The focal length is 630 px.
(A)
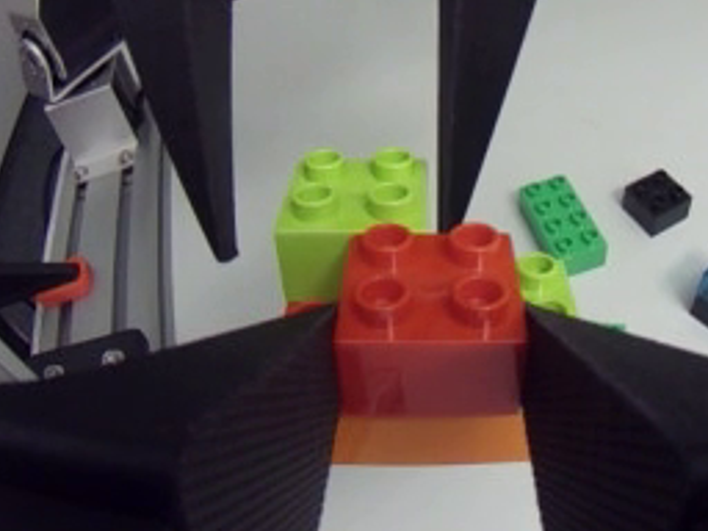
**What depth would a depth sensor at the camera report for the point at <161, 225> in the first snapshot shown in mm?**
424 millimeters

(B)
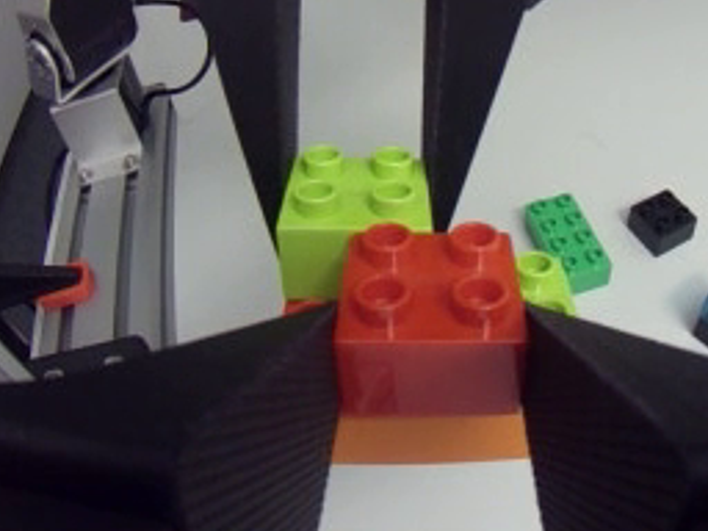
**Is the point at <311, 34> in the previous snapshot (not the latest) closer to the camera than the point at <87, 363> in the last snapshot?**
nope

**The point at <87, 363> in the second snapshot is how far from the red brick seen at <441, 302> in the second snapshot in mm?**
278 millimeters

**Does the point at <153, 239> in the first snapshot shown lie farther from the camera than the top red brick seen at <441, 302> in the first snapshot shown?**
yep

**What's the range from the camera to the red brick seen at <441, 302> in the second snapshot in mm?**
106 millimeters

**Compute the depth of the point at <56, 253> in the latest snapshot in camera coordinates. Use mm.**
400 millimeters

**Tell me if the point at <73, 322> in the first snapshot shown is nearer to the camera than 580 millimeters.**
yep

